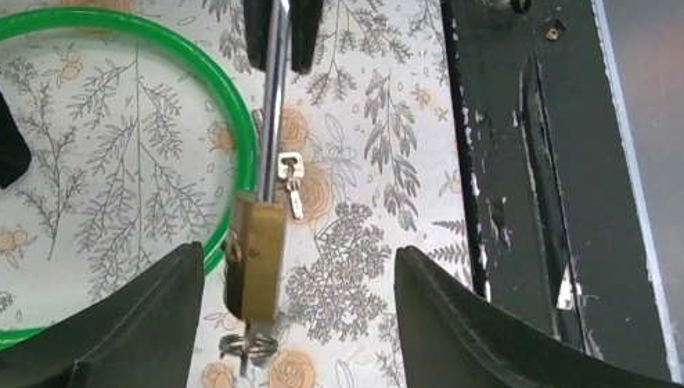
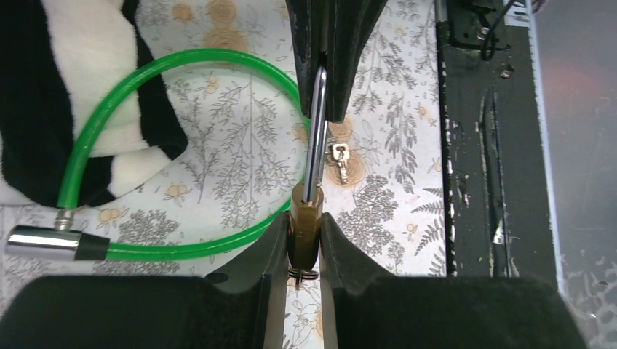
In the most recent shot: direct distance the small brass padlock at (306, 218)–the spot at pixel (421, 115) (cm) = 27.2
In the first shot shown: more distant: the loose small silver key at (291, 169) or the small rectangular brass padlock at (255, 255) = loose small silver key
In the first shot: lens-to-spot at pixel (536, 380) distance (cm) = 7.0
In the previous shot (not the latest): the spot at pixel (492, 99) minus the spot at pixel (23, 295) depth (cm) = 11.1
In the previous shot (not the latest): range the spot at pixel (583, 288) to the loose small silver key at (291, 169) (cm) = 20.1
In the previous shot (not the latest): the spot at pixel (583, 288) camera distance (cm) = 38.8
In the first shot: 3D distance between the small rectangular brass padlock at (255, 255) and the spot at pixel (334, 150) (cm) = 25.0
